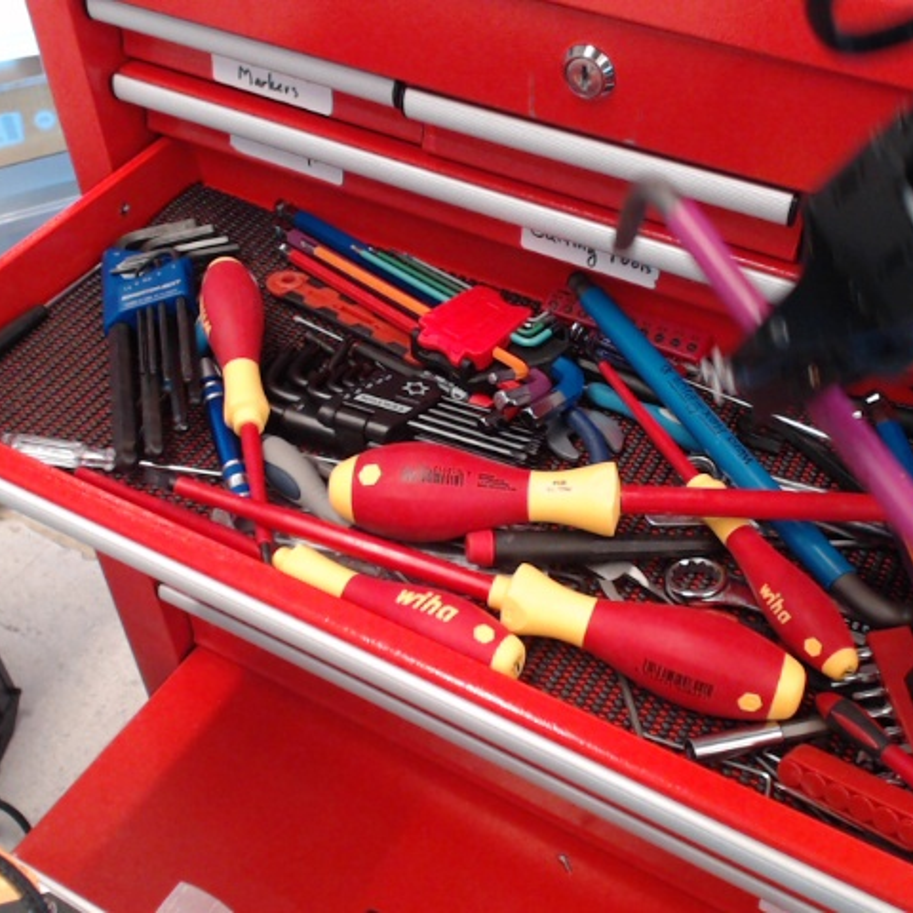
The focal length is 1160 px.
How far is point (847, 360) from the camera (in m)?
0.320
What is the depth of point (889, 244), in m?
0.294
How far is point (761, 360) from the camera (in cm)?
29.4
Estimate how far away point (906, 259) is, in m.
0.291
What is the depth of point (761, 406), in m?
0.359
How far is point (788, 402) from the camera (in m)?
0.334
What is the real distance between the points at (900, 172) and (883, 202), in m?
0.010
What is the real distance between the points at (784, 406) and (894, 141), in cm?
8.4
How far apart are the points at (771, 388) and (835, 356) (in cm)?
3.6
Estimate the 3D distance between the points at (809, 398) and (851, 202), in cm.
5.7
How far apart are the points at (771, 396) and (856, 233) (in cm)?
6.7
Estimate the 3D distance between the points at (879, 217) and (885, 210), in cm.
0.3
